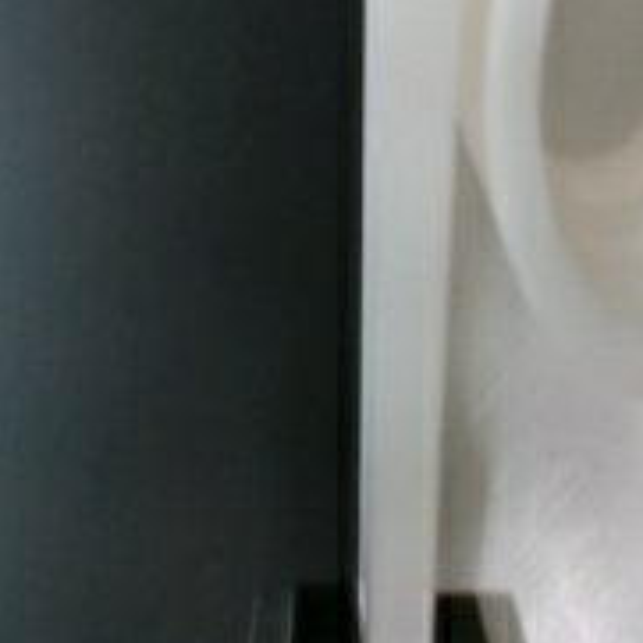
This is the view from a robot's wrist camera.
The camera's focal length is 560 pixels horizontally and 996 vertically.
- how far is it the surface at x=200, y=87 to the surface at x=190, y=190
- 10 mm
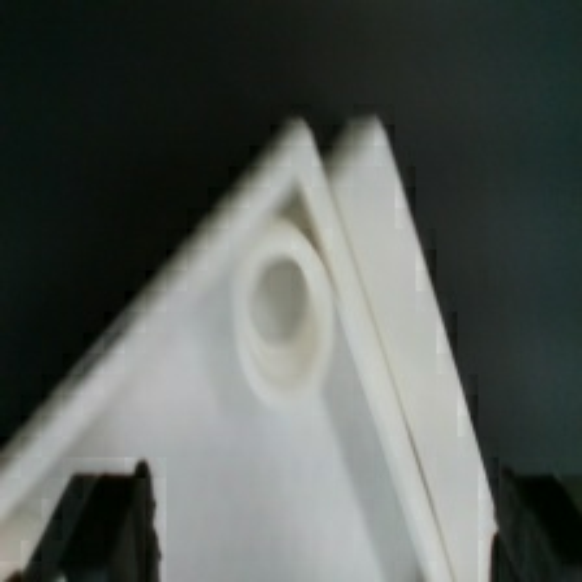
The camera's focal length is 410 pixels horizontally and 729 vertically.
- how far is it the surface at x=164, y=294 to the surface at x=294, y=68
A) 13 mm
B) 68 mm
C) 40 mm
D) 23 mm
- B) 68 mm
